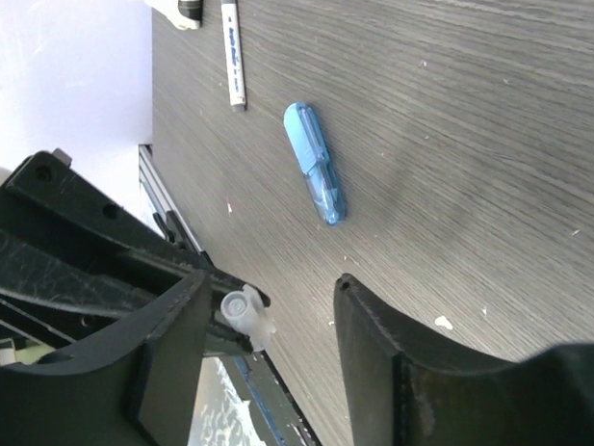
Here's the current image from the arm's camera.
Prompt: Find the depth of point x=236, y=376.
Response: 49.3 centimeters

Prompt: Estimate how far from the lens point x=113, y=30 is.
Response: 65.6 centimeters

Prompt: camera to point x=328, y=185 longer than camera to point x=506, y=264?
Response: yep

